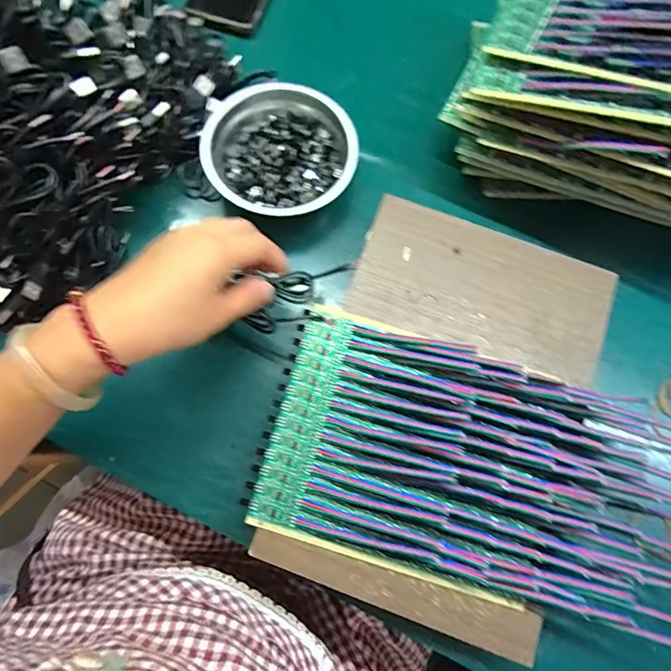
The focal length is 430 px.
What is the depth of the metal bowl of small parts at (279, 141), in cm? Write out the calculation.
Endpoints: (198, 150), (359, 150)
Real size ≈ 14.4 cm
Size in pixels = 359 - 198 = 161 px
Distance = focal length · real size / size in pixels = 430 · 14.4 / 161 = 38.5 cm
